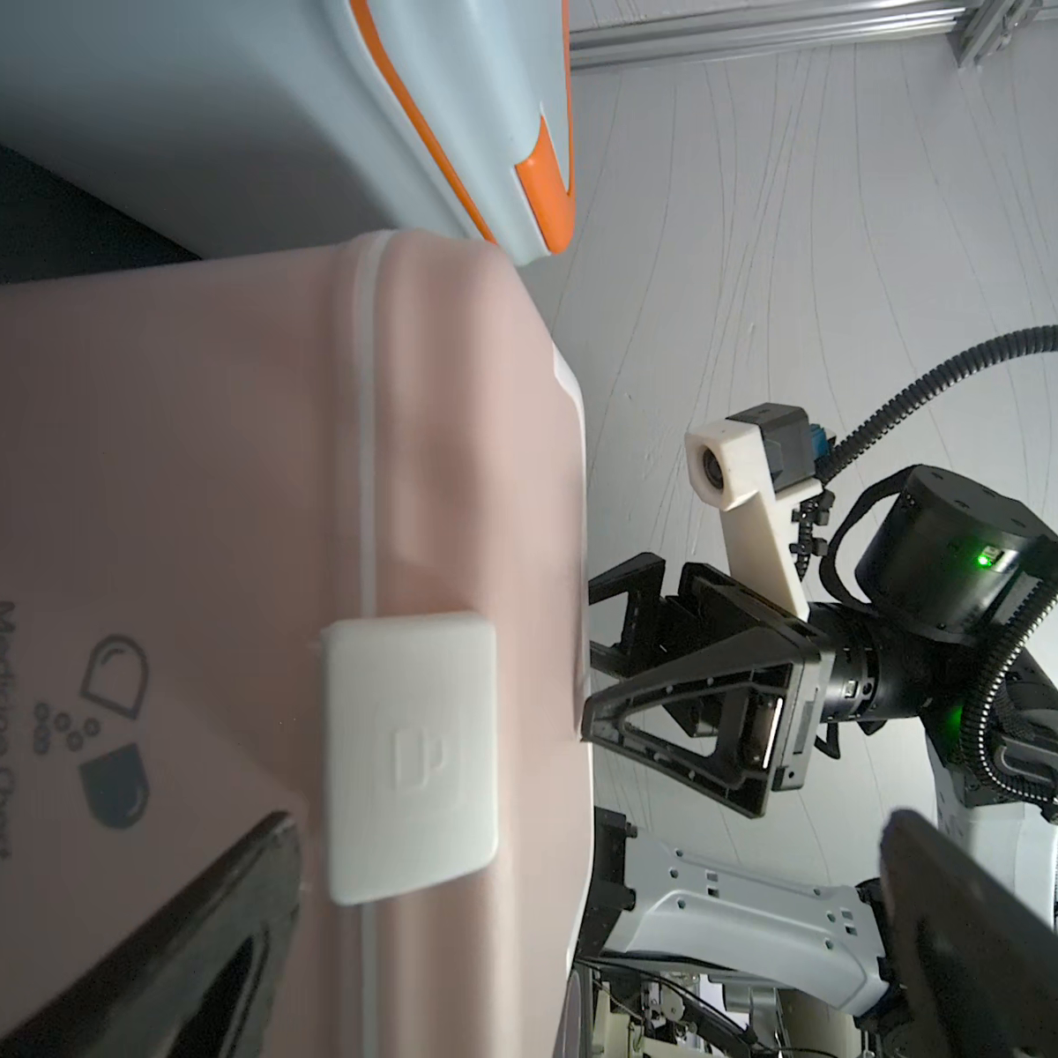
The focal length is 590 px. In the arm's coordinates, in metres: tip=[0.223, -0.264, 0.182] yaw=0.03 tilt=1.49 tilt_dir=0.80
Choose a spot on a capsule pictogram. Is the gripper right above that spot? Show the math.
Capsule pictogram: at (114, 733)
Going straight down, the gripper lands at: (340, 844)
Offset right in the picture ~ 0.018 m (measured parallel to the ground, though from here the point appears left of the landing spot)
Offset up in the picture ~ 0.015 m
Picture right, in the arm's axes = (cos(yaw), sin(yaw)) = (cos(0.03), sin(0.03)) = (1.000, 0.030)
Picture up, in the arm's axes = (-sin(yaw), cos(yaw)) = (-0.030, 1.000)
Move = offset right * picture right + offset up * picture up = 0.018 * (1.000, 0.030) + 0.015 * (-0.030, 1.000) = (0.018, 0.016) m
Goal = tip + move = (0.223, -0.264) + (0.018, 0.016) = (0.241, -0.248) m
Length of the move = sqrt(0.018**2 + 0.016**2) = 0.024 m
Lined up (within 0.02 m)? 0.024 >= 0.02, so no
